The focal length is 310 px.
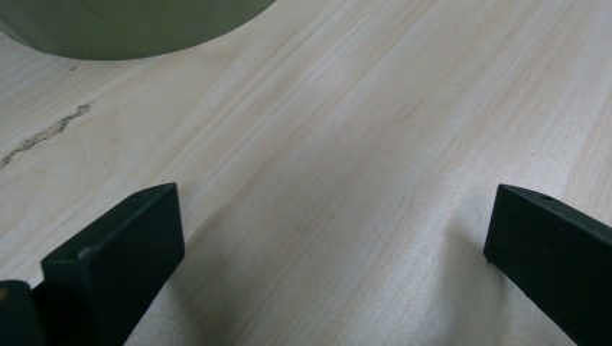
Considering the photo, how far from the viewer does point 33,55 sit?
0.136 m

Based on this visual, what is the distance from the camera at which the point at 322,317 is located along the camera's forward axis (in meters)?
0.090

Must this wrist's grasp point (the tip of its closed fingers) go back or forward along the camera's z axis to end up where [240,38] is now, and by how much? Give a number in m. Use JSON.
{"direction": "forward", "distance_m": 0.027}

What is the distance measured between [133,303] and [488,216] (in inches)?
4.14

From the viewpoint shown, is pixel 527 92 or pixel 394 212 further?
pixel 527 92

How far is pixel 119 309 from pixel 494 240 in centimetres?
9.1

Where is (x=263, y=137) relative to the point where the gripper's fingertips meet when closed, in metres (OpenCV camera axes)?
(-0.026, -0.021, 0.004)

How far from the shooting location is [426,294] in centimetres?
9.3

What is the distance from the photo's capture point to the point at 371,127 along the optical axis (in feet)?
0.392

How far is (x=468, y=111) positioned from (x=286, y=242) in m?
0.087

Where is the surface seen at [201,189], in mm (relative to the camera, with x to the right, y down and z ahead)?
(-36, 6, 108)

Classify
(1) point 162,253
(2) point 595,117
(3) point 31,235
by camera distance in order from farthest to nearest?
(2) point 595,117 > (3) point 31,235 > (1) point 162,253

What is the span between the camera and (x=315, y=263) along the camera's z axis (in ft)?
0.319

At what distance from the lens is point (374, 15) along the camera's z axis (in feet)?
0.484

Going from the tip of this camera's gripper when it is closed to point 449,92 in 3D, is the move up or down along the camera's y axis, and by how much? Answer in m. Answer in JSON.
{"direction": "up", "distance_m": 0.040}

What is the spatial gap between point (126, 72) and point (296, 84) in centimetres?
7.2

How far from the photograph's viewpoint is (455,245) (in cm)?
9.9

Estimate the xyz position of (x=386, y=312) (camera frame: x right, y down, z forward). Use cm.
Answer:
(2.3, 4.0, 9.1)

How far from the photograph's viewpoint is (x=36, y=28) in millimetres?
121

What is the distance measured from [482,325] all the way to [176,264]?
0.089 m

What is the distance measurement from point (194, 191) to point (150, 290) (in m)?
0.042

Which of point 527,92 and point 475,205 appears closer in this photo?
point 475,205

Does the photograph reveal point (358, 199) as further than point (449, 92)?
No

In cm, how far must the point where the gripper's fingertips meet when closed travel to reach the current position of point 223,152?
4.3

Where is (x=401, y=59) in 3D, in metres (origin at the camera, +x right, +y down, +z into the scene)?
(0.041, -0.049, 0.135)

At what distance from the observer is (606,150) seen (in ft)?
0.378

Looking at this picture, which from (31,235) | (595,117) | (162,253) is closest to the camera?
(162,253)
